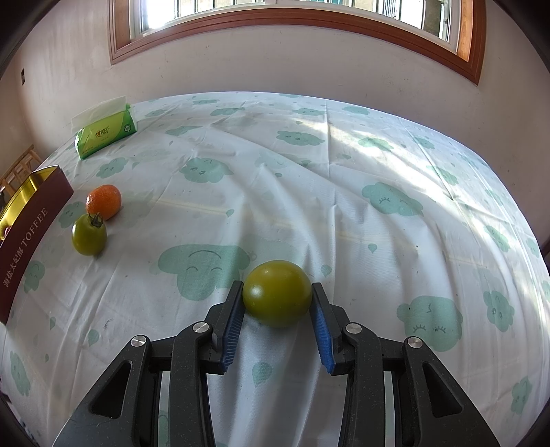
[request] What should the robot do to move the green tomato at (277, 287) to where the mandarin at (103, 200) is? Give the distances along the camera's left/right, up/down and forward/back.
[reply] left: 16.0 cm, up: 5.5 cm and forward: 5.0 cm
[request] Does the green tomato at (277, 287) have a width below 9 cm?
[reply] yes
